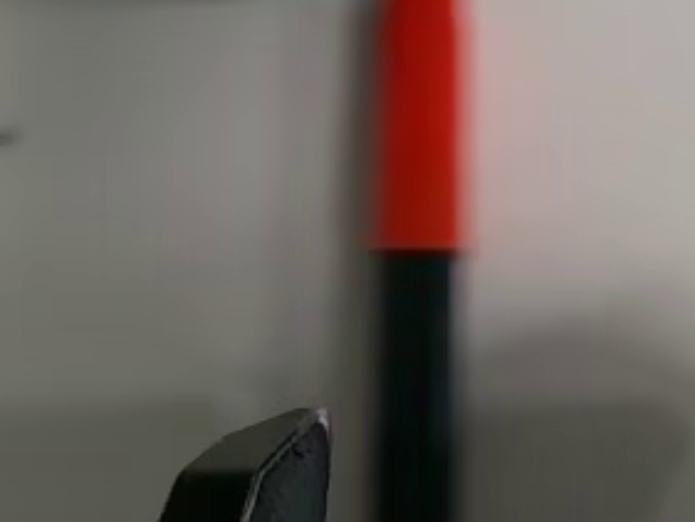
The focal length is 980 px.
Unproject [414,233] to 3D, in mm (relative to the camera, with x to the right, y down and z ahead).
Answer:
(8, -3, 117)

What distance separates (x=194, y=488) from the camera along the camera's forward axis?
7.7 cm

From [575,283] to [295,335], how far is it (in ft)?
0.117

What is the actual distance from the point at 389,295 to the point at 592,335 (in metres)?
0.025

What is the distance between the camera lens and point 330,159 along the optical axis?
0.423 ft

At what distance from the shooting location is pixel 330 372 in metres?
0.123

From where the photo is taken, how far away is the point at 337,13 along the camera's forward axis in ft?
0.438

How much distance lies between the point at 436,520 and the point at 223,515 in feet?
0.141

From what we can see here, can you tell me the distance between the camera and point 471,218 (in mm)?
121

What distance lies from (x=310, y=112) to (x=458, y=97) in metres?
0.021

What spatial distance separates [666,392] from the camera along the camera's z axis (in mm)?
112

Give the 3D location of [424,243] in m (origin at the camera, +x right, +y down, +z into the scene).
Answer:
(0.009, -0.002, 0.117)

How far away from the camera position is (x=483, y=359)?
117 mm

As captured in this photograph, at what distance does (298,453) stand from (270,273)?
0.110 feet

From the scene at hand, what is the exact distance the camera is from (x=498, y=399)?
4.56 inches

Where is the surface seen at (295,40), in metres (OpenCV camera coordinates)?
(-0.006, -0.029, 0.134)

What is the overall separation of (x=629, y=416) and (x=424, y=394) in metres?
0.024

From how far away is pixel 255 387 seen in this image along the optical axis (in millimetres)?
125
